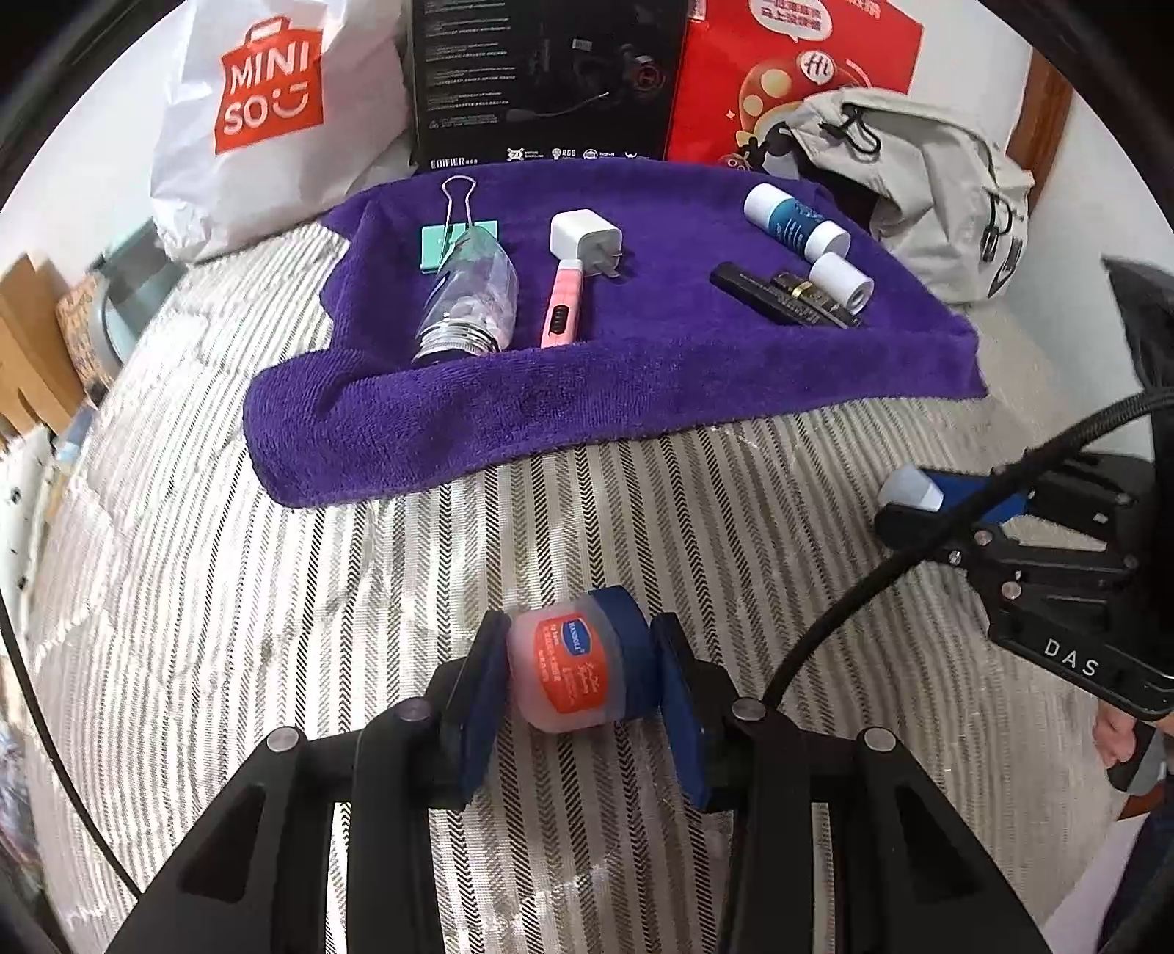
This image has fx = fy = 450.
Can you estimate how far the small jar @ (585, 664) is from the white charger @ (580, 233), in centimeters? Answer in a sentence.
Measured in 3D, the distance from the white charger @ (580, 233) to the small jar @ (585, 664) is 18.9 cm.

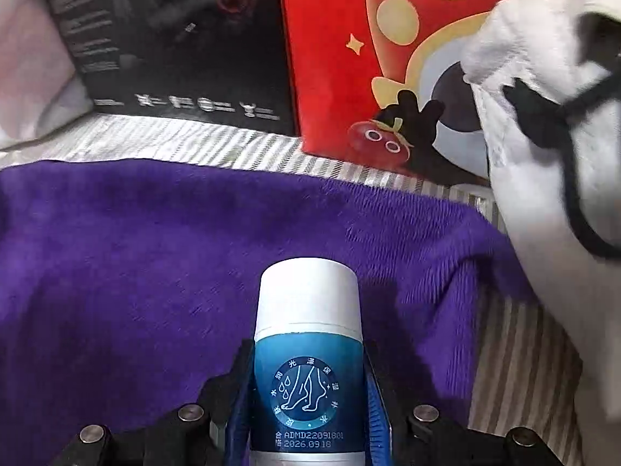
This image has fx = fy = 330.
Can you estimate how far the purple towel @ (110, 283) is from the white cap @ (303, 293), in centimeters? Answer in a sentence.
Measured in 3D, the distance from the white cap @ (303, 293) to the purple towel @ (110, 283) is 11.7 cm.

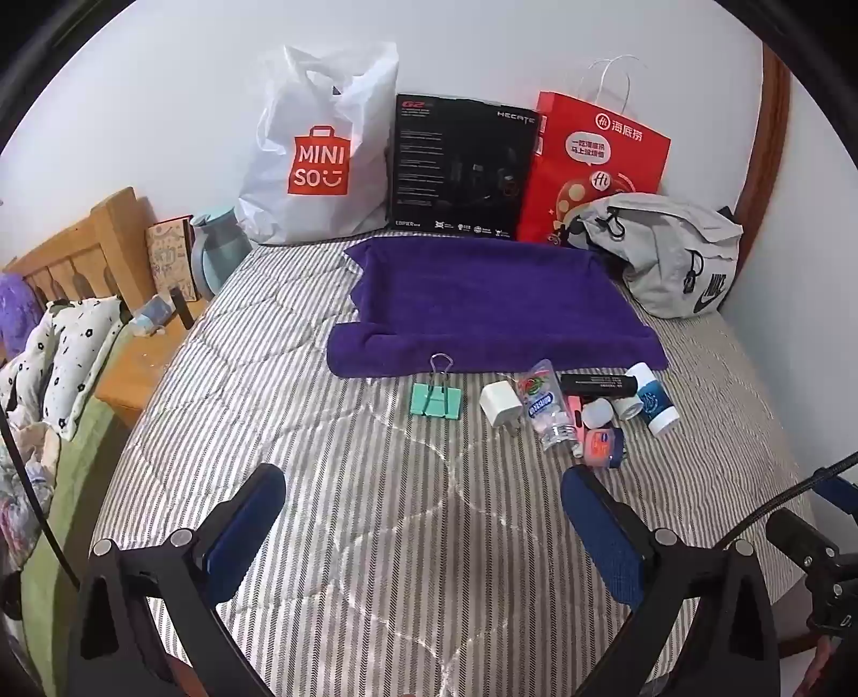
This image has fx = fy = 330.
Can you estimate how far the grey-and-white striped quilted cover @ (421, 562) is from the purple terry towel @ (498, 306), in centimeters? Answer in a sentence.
Measured in 3D, the distance from the purple terry towel @ (498, 306) to the grey-and-white striped quilted cover @ (421, 562) is 29.6 cm.

